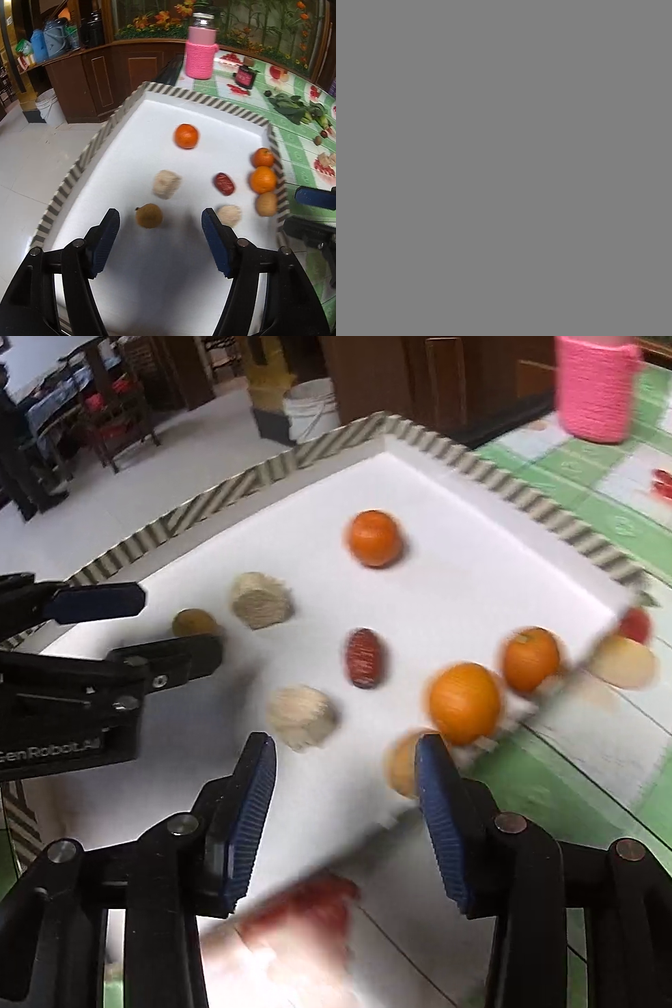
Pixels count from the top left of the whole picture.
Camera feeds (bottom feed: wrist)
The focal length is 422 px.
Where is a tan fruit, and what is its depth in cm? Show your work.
Position in the image: (404, 768)
Endpoints: (396, 792), (415, 730)
Span in pixels = sqrt((415 - 396)^2 + (792 - 730)^2) = 65 px
Physical span ≈ 2.5 cm
Distance from the camera = focal length * physical span / span in pixels = 422 * 2.5 / 65 = 16.2 cm
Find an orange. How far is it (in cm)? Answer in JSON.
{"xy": [465, 702], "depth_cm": 15.5}
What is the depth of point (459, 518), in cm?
25.6
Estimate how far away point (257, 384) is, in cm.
193.3
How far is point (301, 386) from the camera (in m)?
1.716
